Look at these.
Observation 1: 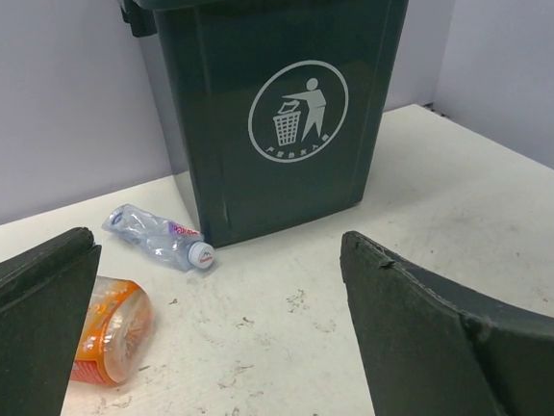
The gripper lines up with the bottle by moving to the left.
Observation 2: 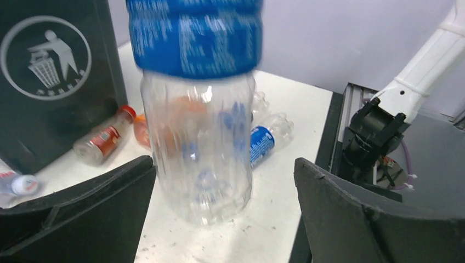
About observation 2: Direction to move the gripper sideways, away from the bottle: right.
